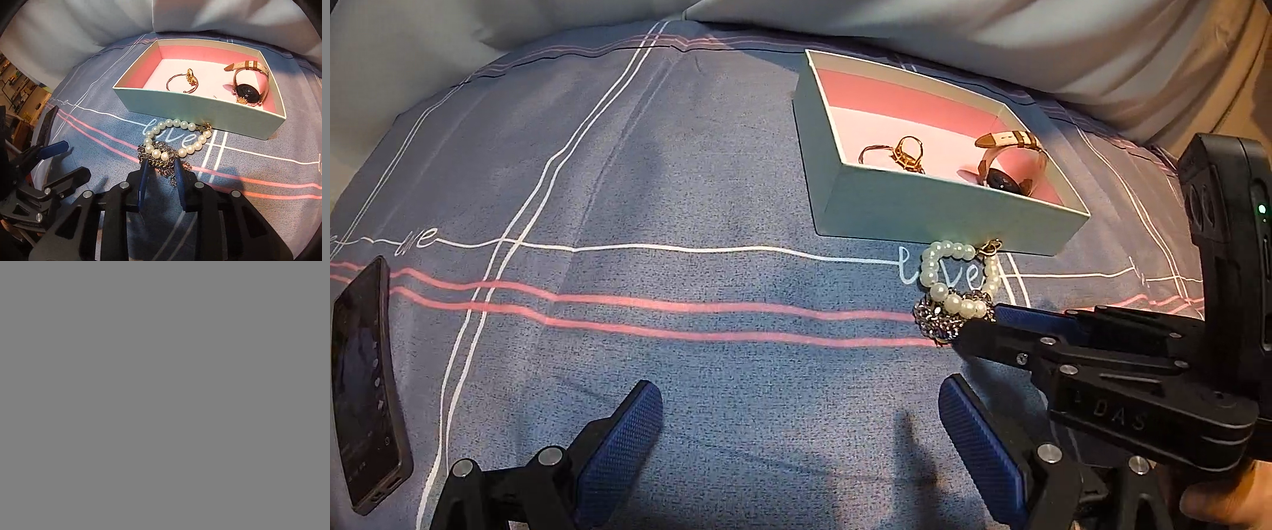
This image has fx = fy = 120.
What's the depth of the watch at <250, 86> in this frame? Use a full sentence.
The distance between the camera and the watch at <250, 86> comes out to 5.6 inches.

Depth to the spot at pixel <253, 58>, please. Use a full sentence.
Measured from the camera, the spot at pixel <253, 58> is 5.7 inches away.

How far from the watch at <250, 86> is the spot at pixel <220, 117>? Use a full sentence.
The watch at <250, 86> lies at a distance from the spot at pixel <220, 117> of about 3.7 inches.

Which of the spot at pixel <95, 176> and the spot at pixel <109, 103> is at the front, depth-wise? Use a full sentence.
Comparing how far the spot at pixel <95, 176> and the spot at pixel <109, 103> are from the camera, the nearer is the spot at pixel <95, 176>.

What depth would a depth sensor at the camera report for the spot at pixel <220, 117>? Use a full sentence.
The spot at pixel <220, 117> has a depth from the camera of 4.5 inches.

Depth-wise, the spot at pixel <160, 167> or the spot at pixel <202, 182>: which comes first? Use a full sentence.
Out of the spot at pixel <160, 167> and the spot at pixel <202, 182>, closest to the camera is the spot at pixel <202, 182>.

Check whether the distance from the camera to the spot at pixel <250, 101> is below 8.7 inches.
yep

